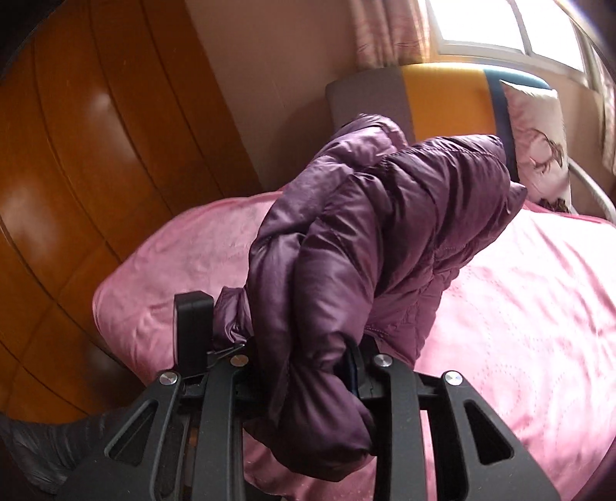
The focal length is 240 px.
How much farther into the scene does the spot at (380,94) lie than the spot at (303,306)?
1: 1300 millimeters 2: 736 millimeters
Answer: 2
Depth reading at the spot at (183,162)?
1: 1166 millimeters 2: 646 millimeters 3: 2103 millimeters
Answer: 1
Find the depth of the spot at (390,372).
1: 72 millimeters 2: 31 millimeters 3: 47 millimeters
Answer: 1
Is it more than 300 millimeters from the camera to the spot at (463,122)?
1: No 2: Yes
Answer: 2
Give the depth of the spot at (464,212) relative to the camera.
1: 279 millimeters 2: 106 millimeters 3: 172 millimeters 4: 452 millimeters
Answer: 2
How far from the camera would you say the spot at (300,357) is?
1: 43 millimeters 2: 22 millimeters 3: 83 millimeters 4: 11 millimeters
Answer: 3
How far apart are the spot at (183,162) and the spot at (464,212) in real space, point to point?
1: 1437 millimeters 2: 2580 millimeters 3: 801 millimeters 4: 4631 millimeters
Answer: 1
